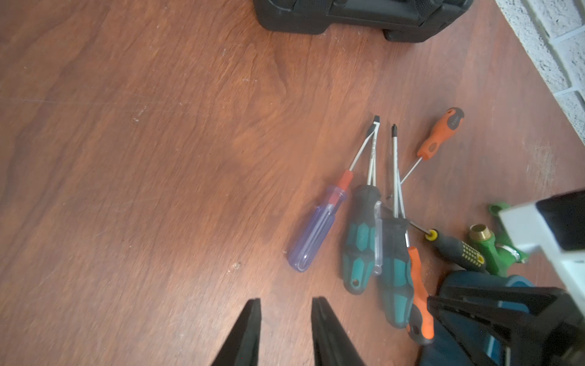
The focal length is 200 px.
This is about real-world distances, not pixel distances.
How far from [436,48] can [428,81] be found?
5.6 cm

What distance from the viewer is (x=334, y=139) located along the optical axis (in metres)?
0.222

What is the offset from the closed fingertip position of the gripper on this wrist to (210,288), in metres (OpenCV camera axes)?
(-0.065, 0.029, 0.074)

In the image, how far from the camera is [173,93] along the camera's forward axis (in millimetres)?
163

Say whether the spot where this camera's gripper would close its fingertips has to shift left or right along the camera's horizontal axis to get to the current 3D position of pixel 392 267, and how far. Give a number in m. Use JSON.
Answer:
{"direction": "right", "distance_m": 0.111}

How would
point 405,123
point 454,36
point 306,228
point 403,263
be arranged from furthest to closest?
point 454,36, point 405,123, point 403,263, point 306,228

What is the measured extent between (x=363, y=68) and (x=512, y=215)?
0.325 meters

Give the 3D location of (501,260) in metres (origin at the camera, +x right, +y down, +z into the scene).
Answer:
(0.316, 0.102, 0.303)

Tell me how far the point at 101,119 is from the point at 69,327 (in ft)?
0.433

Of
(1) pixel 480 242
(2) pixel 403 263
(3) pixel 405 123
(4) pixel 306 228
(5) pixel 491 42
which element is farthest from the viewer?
(5) pixel 491 42

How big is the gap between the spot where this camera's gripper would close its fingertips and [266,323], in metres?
0.114

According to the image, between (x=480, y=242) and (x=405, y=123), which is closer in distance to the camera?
(x=405, y=123)

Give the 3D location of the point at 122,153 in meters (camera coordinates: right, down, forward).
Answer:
(-0.120, -0.022, 0.148)

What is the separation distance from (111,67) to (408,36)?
305 mm

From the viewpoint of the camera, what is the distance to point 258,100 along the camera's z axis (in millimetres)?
190

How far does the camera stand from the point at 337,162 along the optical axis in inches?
8.77

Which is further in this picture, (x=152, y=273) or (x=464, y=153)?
(x=464, y=153)

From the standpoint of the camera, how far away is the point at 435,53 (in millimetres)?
300

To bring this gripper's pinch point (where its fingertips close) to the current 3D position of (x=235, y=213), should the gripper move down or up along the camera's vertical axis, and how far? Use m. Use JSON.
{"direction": "up", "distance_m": 0.029}

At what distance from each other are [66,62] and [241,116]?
118 millimetres

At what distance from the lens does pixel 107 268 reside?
0.143 metres

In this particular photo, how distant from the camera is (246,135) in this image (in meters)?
0.185

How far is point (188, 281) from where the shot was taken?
16.3 centimetres

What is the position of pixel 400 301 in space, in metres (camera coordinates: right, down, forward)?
(0.116, 0.112, 0.213)

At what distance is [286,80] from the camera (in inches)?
7.94

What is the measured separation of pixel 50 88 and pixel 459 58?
1.599ft

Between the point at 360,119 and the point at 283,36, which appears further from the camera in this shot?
the point at 360,119
